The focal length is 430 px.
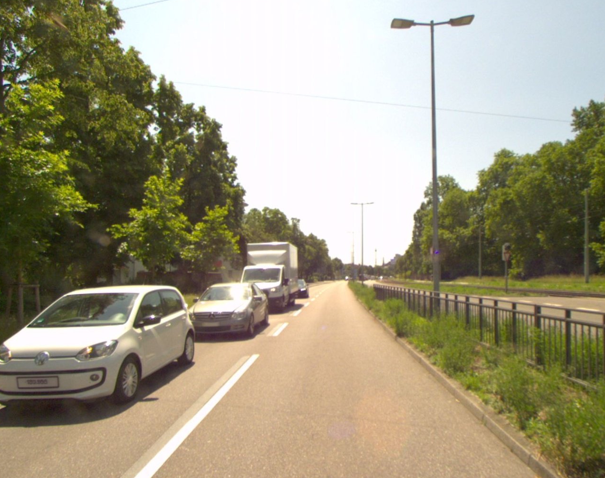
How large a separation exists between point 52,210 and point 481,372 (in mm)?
10070

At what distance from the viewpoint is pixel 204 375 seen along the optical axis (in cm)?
744

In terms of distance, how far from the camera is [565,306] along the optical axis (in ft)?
66.7

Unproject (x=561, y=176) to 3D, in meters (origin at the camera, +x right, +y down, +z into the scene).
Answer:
(43.51, -10.32, 72.37)

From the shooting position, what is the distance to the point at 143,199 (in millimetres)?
24436

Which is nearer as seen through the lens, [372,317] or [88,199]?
[372,317]

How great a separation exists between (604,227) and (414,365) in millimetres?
57615

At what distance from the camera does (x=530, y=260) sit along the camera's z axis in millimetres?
62264

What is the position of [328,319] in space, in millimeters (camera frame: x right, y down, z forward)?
(989, 3080, 16071)

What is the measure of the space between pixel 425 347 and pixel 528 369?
1791mm

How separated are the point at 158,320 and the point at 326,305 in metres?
17.6

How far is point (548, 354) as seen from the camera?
5.43 meters

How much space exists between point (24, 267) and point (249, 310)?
6276 millimetres

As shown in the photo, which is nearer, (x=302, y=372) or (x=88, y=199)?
(x=302, y=372)

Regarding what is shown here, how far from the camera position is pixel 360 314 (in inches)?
702

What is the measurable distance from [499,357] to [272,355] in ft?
15.2

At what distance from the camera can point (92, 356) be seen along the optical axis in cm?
508

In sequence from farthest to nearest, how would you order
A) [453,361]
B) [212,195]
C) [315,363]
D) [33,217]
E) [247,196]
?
[247,196] > [212,195] > [33,217] > [315,363] > [453,361]

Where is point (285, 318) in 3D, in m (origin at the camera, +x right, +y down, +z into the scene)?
(-0.66, 3.19, 17.05)

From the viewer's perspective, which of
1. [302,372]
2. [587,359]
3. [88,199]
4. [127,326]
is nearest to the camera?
[587,359]

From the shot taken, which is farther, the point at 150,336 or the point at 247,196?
the point at 247,196

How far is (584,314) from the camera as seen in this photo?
1671 cm

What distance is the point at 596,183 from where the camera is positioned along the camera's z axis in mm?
56261
